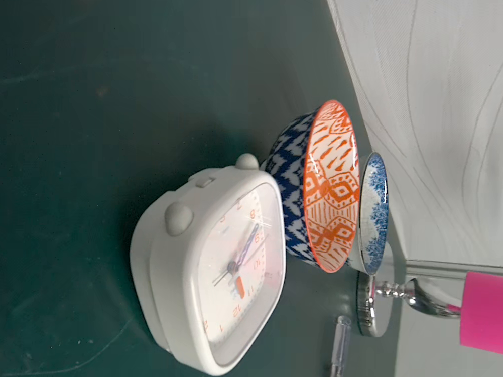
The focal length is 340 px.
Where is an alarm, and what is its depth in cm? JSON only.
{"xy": [207, 254], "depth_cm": 15.5}
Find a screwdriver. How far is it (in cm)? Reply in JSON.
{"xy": [344, 326], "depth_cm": 42.7}
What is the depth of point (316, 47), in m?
0.355
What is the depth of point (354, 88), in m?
0.467
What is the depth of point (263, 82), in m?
0.268
